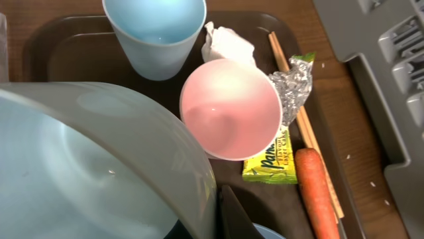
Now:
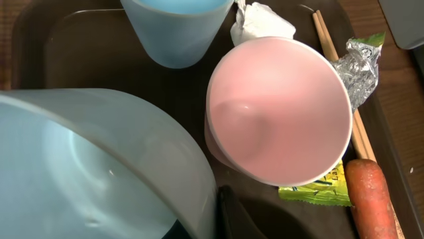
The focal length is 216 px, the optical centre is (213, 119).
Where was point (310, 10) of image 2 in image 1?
[266, 31]
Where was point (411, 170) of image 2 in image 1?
[348, 157]
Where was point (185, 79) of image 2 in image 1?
[165, 89]
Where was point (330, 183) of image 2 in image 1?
[283, 167]
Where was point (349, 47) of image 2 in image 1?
[292, 62]
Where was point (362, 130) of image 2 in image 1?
[308, 126]
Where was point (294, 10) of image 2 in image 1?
[254, 32]
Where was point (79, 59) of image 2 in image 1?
[78, 74]
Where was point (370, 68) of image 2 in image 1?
[306, 78]
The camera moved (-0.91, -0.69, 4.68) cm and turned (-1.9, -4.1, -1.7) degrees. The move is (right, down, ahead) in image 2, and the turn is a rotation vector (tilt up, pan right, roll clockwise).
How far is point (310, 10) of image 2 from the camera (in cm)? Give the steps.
Same point in image 1: (266, 31)
Lens distortion: small
Corrected for the turn = (266, 31) rotated by (1.9, 4.1, 1.7) degrees = (286, 22)
Shift in x = 286 − 310 = -24 px
Pixels from centre = 286 − 213 = 73 px
Depth = (focal length × move right − pixels from centre × move ahead) / shift = (216 × (-0.91) − 73 × 4.68) / (-24) = (-196.56 − 341.64) / (-24) = -538.2 / (-24) = 22.4 cm
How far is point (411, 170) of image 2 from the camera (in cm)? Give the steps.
Same point in image 1: (348, 157)
Lens distortion: small
Corrected for the turn = (348, 157) rotated by (1.9, 4.1, 1.7) degrees = (369, 156)
Shift in x = 369 − 411 = -42 px
Pixels from centre = 369 − 213 = 156 px
Depth = (focal length × move right − pixels from centre × move ahead) / shift = (216 × (-0.91) − 156 × 4.68) / (-42) = (-196.56 − 730.08) / (-42) = -926.64 / (-42) = 22.1 cm
